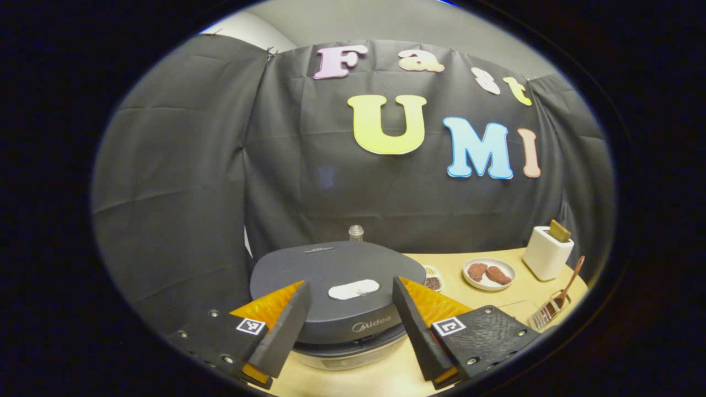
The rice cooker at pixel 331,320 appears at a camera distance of 10.5 cm.
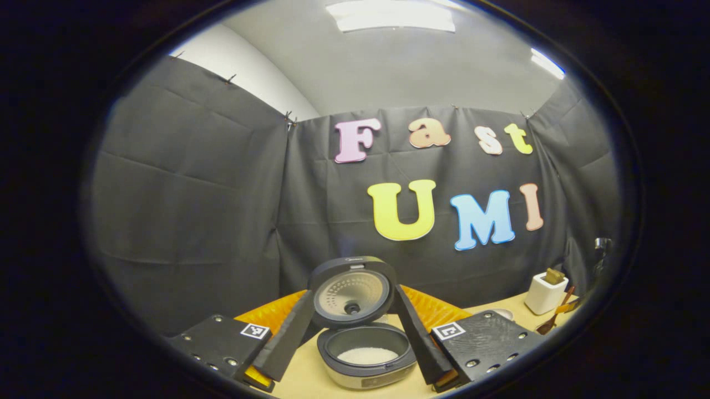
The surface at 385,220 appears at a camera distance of 87.7 cm.
